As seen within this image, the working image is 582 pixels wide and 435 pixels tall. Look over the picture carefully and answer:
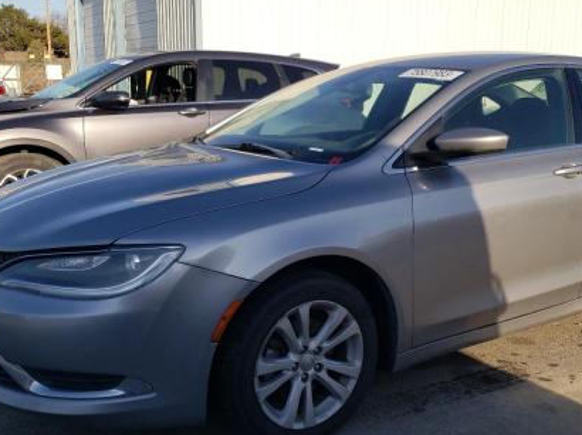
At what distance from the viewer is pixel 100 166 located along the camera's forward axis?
11.6ft

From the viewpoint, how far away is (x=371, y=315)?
2.97 meters

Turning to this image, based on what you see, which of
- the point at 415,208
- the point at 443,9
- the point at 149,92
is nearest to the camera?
the point at 415,208

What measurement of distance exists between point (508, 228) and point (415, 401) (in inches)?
36.4

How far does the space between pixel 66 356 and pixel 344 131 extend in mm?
1633

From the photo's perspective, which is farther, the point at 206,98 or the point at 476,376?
the point at 206,98

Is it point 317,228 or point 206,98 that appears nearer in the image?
point 317,228

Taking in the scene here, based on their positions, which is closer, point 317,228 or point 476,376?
point 317,228

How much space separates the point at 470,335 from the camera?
332cm

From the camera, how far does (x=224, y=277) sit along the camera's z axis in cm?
257

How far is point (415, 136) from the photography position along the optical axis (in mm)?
3159

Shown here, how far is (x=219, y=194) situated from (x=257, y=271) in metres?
0.37

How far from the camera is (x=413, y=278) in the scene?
9.95 ft

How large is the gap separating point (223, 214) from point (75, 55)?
78.7 feet

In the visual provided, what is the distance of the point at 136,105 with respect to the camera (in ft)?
22.5

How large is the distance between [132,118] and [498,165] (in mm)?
4202

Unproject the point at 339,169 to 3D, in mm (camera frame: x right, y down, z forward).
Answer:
(206, -201, 3002)

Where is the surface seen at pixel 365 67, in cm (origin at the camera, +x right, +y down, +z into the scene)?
(42, -85, 407)

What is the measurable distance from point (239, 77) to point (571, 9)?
1464cm

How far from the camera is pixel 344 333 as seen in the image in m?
2.91

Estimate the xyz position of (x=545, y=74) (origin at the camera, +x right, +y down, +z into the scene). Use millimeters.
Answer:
(1348, -760, 3732)

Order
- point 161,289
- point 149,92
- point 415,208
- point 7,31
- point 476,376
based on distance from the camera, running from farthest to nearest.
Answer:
point 7,31
point 149,92
point 476,376
point 415,208
point 161,289

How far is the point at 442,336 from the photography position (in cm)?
322
